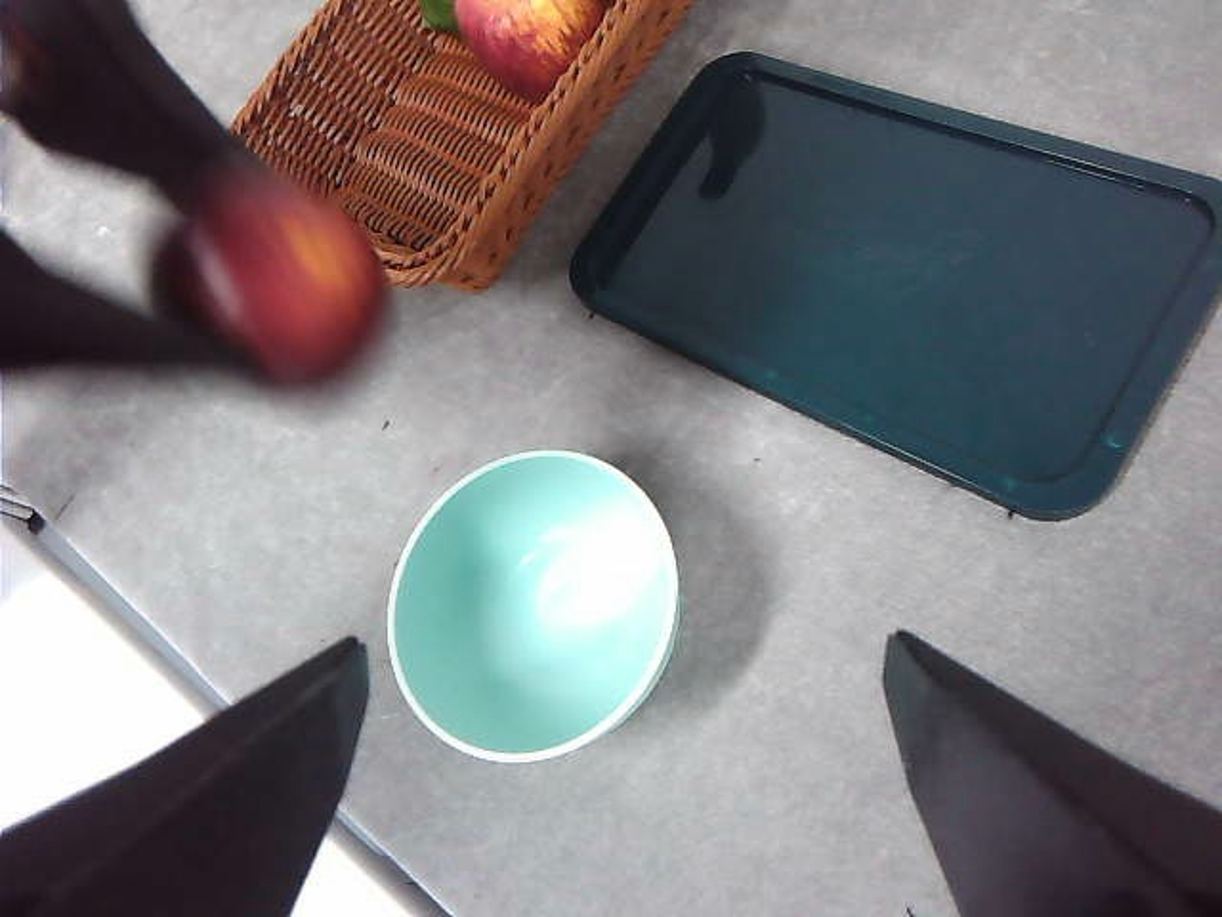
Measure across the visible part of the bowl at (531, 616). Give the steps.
Actual span ≈ 12.1 cm
Opposite edges: (532, 453), (532, 761)
Apparent span = 761 − 453 = 308 px
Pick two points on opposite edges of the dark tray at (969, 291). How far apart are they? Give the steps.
Actual span ≈ 26.7 cm
Opposite edges: (660, 133), (1172, 372)
Apparent span = √((1172 − 660)² + (372 − 133)²) = 565 px
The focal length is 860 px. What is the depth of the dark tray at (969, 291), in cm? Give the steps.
Distance from the camera = focal length × actual span ÷ apparent span = 860 × 26.7 ÷ 565 = 40.6 cm
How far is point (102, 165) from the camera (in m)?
0.20
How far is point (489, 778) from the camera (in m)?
0.36
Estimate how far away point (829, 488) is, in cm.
36.5
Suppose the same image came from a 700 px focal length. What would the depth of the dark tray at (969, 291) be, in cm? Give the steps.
Distance from the camera = focal length × actual span ÷ apparent span = 700 × 26.7 ÷ 565 = 33.1 cm
